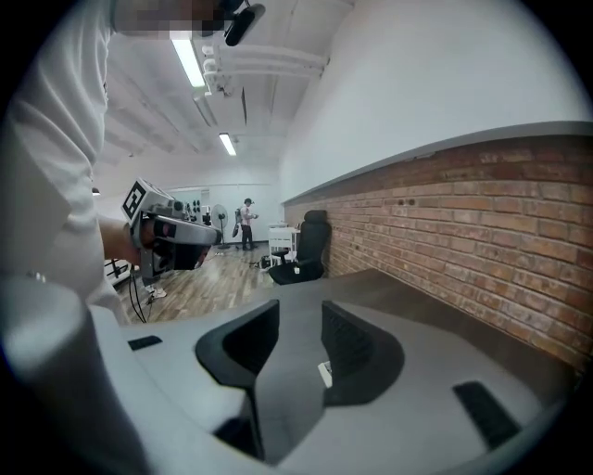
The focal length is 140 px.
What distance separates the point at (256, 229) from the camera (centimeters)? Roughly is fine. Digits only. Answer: 469
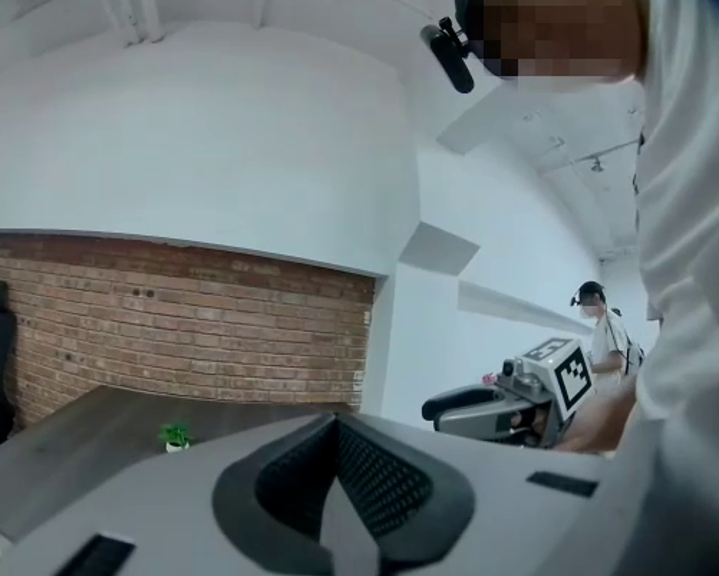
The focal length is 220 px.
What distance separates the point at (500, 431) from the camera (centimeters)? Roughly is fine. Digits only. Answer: 19
